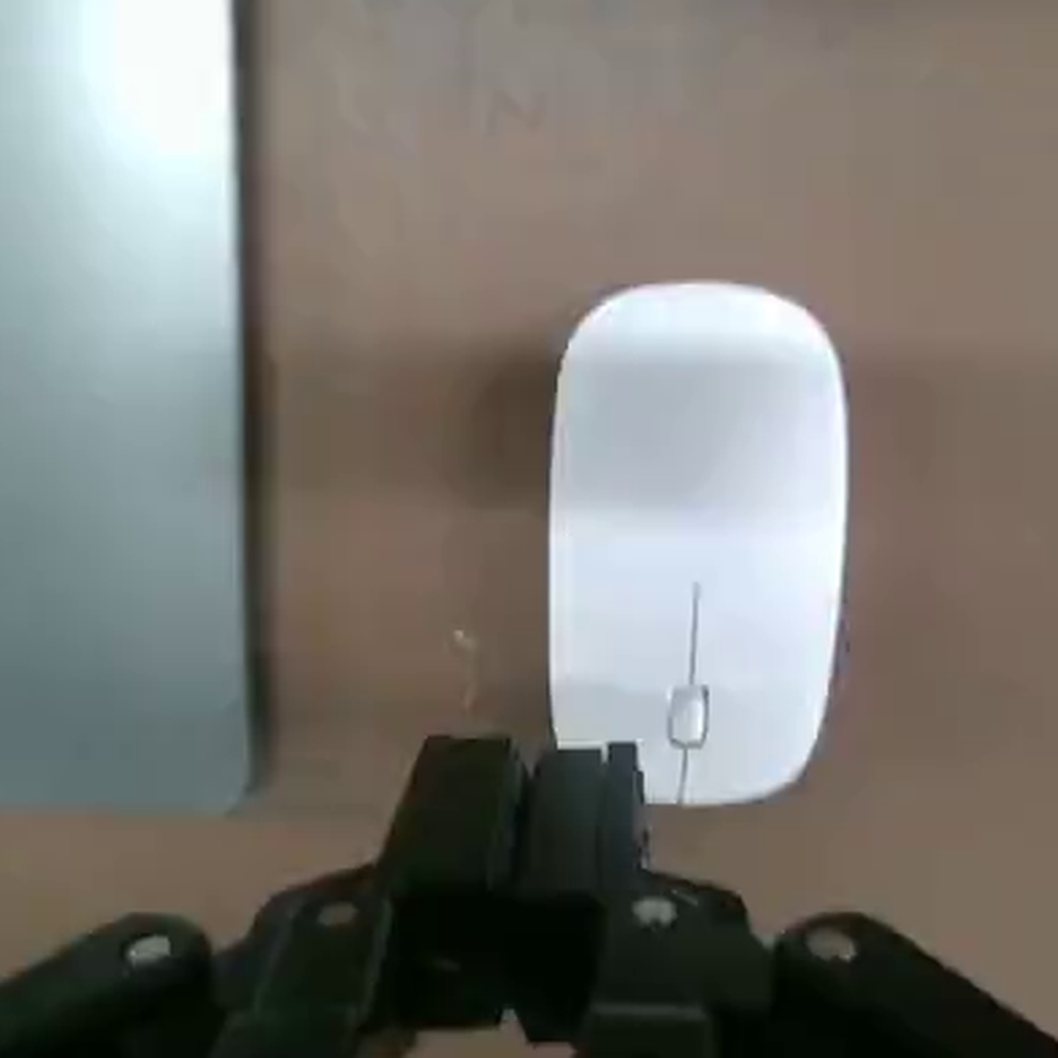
- Tell me the width of the white mouse in the real world. Report lengths in cm. Round it. Just the number.
= 6
- Okay, and how long is the white mouse (cm)? Round it. Just the number.
= 11
- What's the range from the camera to the white mouse (cm)? Round it. Just the number.
= 21
